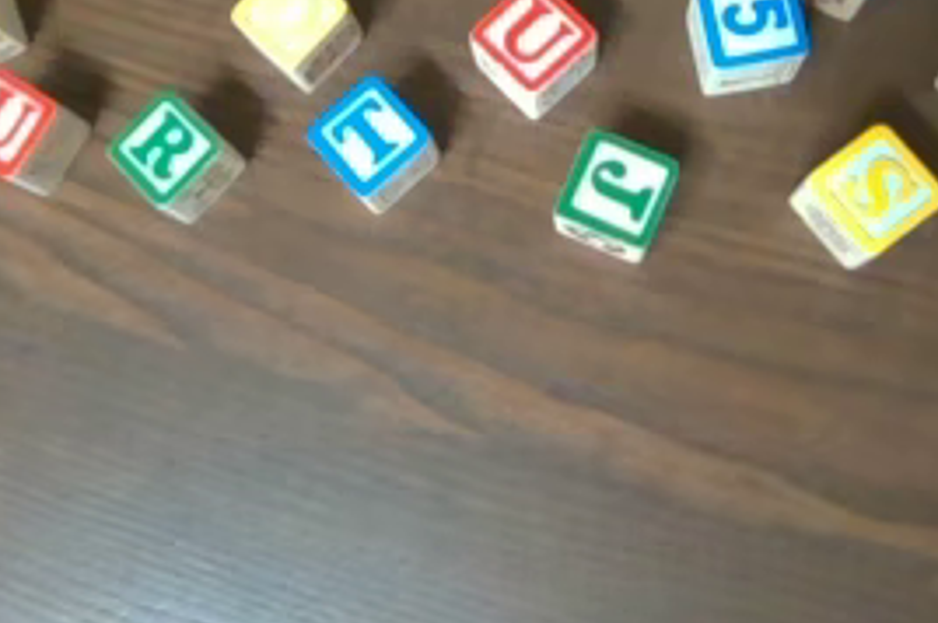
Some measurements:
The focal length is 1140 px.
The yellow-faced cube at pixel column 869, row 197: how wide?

1.4 in

